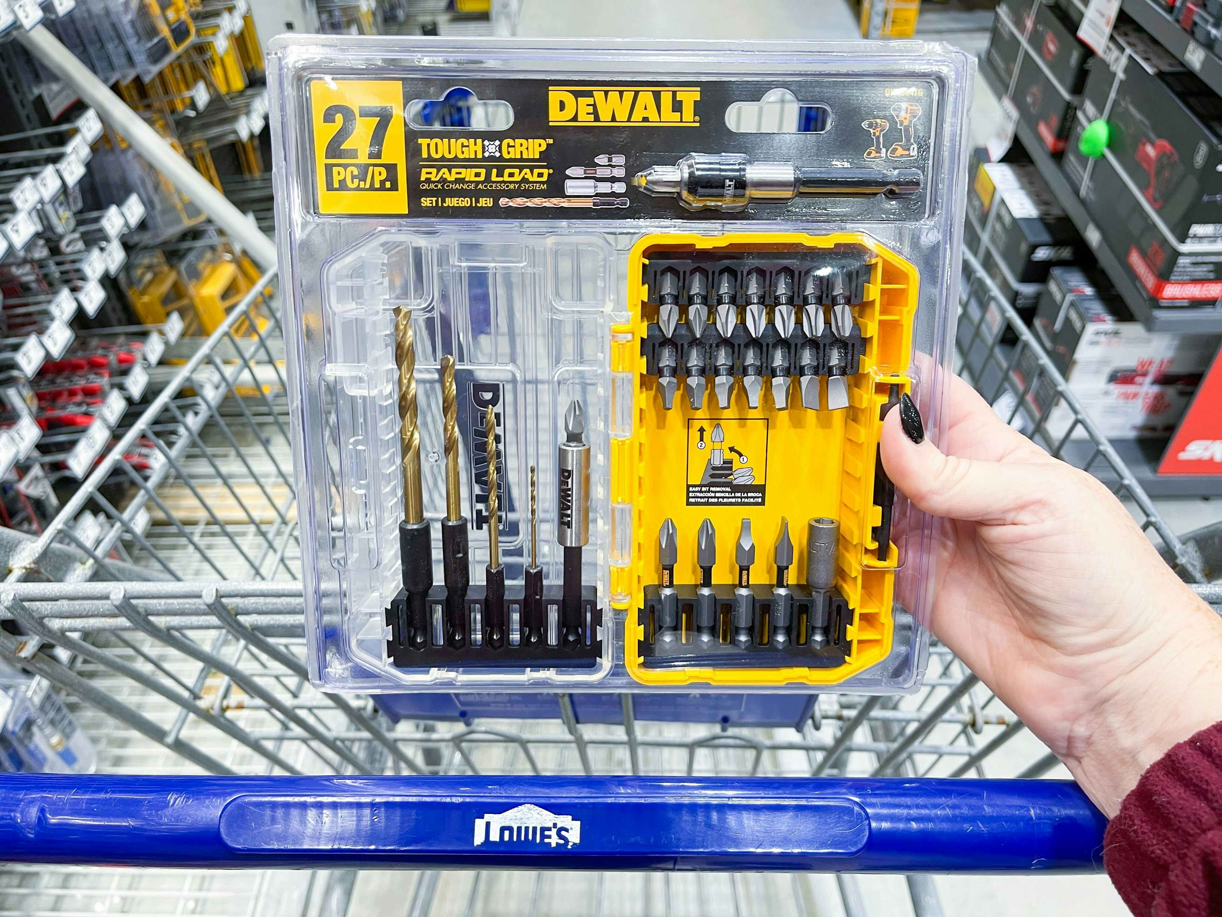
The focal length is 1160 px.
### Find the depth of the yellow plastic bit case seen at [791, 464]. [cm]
About 45.1 centimetres.

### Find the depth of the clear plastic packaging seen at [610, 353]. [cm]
About 43.3 centimetres.

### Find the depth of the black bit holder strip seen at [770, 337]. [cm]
About 41.7 centimetres.

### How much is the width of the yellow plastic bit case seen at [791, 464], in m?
About 0.100 metres.

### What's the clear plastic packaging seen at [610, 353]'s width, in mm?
About 261 millimetres.

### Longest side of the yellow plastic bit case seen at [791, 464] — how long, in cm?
About 17.4 centimetres.

